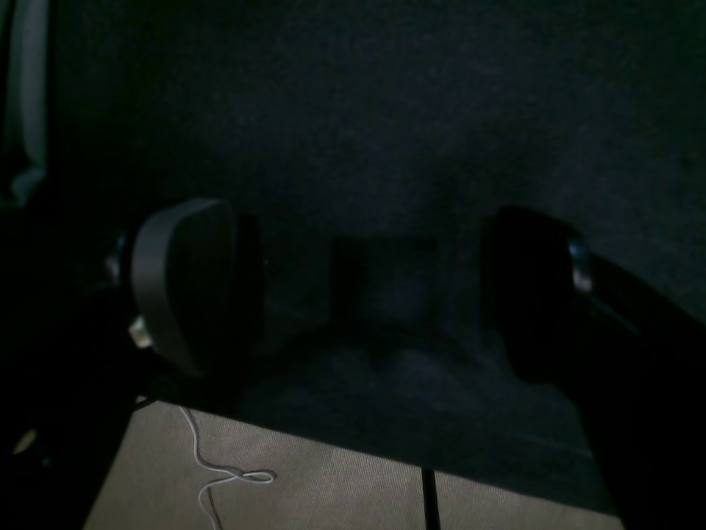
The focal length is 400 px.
Query: How far off is the surface at (403, 109) from whoever took this picture? (Unit: centimetres) Round it.
Result: approximately 12cm
Query: Depth to the surface at (561, 196), please. (Unit: centimetres) Round it.
Result: approximately 12cm
Query: How far from the surface at (403, 109) is the surface at (416, 213)? (Unit: centimetres) Round it.
Result: approximately 3cm
Query: i need the depth for the surface at (668, 39)
(Unit: centimetres) Round it.
Result: approximately 11cm
Query: How far off is the surface at (182, 102) from whoever took this picture? (Unit: centimetres) Round it.
Result: approximately 13cm
Query: Tell me if the surface at (297, 163) is nearer to the camera than 7.2cm. (Y/N)
Result: N
